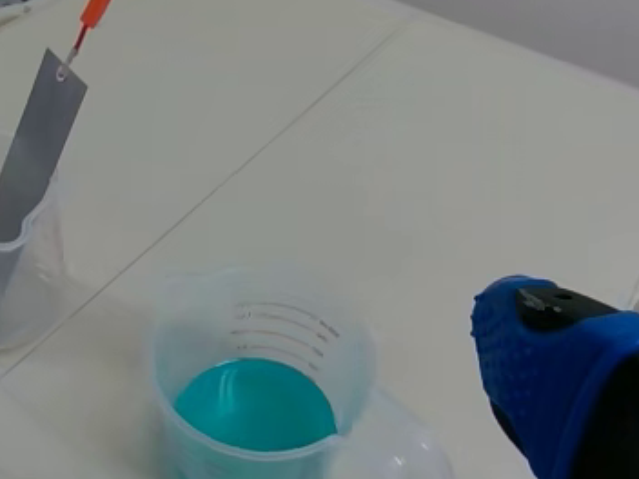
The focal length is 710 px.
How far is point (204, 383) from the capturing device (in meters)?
0.333

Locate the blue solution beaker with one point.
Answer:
(258, 418)

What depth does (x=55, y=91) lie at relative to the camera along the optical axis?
32.7cm

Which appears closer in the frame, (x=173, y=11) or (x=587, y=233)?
(x=587, y=233)

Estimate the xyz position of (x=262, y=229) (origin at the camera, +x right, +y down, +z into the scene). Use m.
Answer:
(-0.037, -0.006, 0.455)

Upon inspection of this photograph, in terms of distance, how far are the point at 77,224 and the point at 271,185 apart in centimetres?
13.1

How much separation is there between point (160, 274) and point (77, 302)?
0.168ft

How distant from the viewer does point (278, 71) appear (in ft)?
1.896

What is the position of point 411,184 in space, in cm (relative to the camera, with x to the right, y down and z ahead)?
(6.2, -3.8, 50.4)

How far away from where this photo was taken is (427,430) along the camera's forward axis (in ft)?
1.223

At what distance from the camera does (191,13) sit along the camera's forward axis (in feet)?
2.040

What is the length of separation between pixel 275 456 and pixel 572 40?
625mm

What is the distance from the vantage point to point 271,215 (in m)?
0.466

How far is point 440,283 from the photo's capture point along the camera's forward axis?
0.445 metres

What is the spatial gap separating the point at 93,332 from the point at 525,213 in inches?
11.71

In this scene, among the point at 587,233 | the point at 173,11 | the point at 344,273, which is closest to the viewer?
the point at 344,273

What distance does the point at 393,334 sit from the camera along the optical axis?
0.413 metres
